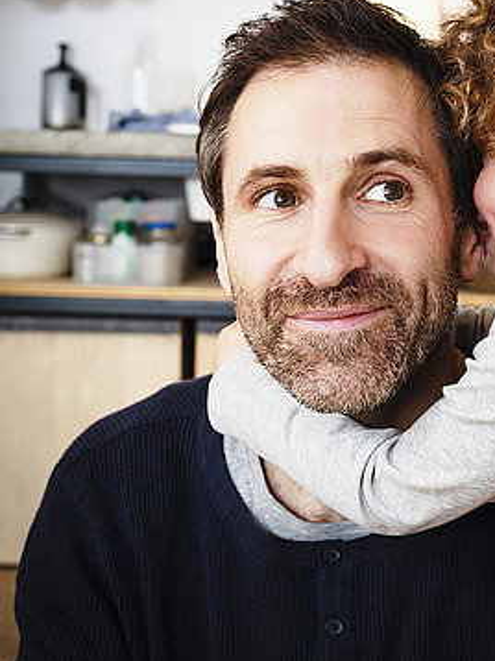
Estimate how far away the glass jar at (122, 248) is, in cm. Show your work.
Opposite edges: (123, 219), (123, 283)
Actual span ≈ 18.6 cm
Apparent span = 283 − 219 = 64 px
Focal length ≈ 1130 px
Depth = focal length × actual span ÷ apparent span = 1130 × 18.6 ÷ 64 = 328.4 cm
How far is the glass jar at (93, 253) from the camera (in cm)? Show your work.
Opposite edges: (93, 229), (91, 285)
Actual span ≈ 16.0 cm
Apparent span = √((93 − 91)² + (285 − 229)²) = 56 px
Depth = focal length × actual span ÷ apparent span = 1130 × 16.0 ÷ 56 = 322.9 cm
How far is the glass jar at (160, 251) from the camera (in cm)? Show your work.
Opposite edges: (161, 223), (161, 286)
Actual span ≈ 18.3 cm
Apparent span = 286 − 223 = 63 px
Depth = focal length × actual span ÷ apparent span = 1130 × 18.3 ÷ 63 = 328.2 cm
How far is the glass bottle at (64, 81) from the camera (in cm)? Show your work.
Opposite edges: (64, 43), (62, 130)
Actual span ≈ 30.1 cm
Apparent span = √((64 − 62)² + (130 − 43)²) = 87 px
Depth = focal length × actual span ÷ apparent span = 1130 × 30.1 ÷ 87 = 391.0 cm
